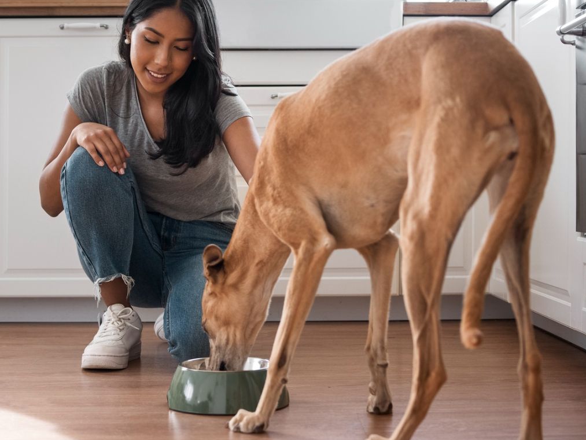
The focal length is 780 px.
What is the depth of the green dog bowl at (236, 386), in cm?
146.5
